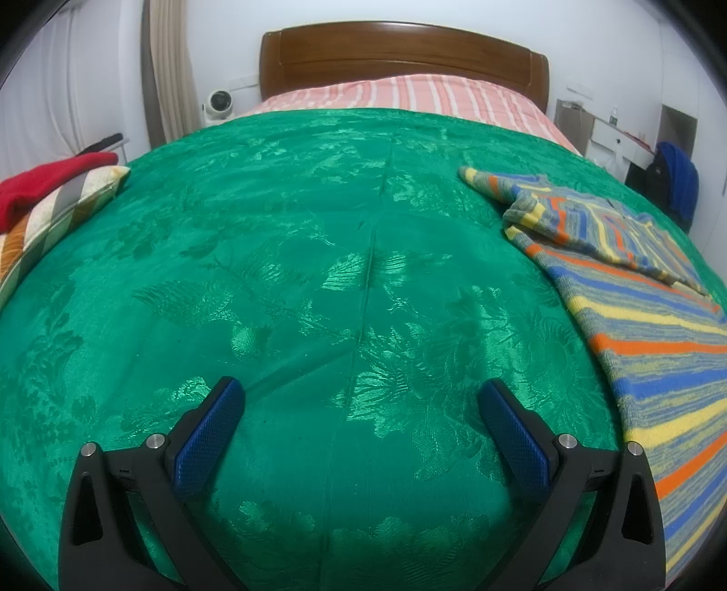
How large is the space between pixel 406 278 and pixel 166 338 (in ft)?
0.410

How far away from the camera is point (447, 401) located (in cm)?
9.5

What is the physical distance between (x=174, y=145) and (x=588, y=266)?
820 mm

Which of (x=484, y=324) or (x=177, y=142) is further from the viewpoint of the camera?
(x=177, y=142)

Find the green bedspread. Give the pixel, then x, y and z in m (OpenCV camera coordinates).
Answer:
[317, 273], at (-0.022, -0.014, 0.146)

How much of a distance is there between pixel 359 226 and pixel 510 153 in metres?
0.447

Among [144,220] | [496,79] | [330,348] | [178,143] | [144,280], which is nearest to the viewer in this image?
[330,348]

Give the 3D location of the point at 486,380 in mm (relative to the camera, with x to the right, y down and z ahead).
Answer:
(51, 32, 101)

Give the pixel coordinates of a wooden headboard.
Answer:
[405, 59]

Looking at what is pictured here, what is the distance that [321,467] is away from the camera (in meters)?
0.077

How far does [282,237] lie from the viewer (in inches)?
6.76

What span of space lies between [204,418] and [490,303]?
13.4cm

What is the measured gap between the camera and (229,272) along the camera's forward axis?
146 mm

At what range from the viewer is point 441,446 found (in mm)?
83

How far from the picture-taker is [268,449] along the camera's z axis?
0.265ft

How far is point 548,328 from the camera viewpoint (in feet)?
0.392

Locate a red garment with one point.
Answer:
(41,182)

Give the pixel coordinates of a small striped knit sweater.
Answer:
[636,290]

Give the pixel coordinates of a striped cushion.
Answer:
(54,214)

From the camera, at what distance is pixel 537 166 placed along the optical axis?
0.384 m

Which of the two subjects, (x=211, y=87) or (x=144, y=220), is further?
(x=211, y=87)

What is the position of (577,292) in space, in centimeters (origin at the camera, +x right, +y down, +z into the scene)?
(12.7, -0.4, 12.6)
